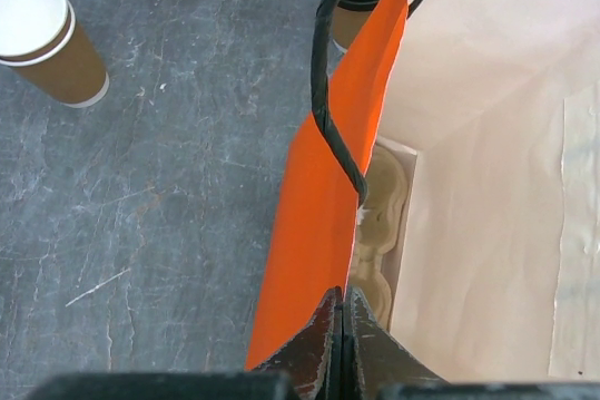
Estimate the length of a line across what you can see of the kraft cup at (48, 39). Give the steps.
Real size ≈ 7.4 cm
Endpoints: (3, 65), (77, 23)
Apparent size = √((77 - 3)² + (65 - 23)²) = 85 px
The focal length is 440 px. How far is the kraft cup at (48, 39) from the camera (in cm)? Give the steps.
Distance from the camera = focal length · real size / apparent size = 440 · 7.4 / 85 = 38.3 cm
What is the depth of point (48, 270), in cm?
43.3
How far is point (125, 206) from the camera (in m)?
0.45
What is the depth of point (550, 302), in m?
0.26
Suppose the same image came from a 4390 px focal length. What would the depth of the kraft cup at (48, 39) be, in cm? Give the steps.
Distance from the camera = focal length · real size / apparent size = 4390 · 7.4 / 85 = 382.2 cm
